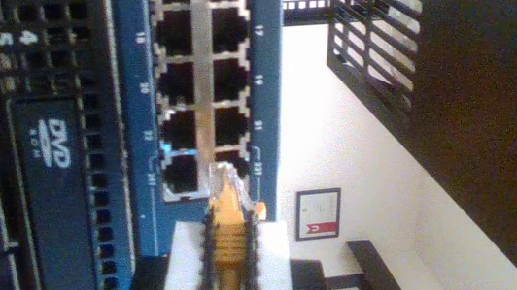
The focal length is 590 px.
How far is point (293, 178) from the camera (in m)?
4.259
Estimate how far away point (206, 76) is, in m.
0.163
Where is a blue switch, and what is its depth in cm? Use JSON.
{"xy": [261, 23], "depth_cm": 16.1}
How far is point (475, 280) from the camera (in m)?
3.527
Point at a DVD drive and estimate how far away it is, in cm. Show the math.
Location: (63, 197)
Endpoints: (31, 224), (89, 216)
Span in the image = √((89 - 31)² + (224 - 216)²) = 59 px
True span ≈ 1.5 cm
Distance from the camera = focal length · true span / span in the image = 590 · 1.5 / 59 = 15.0 cm
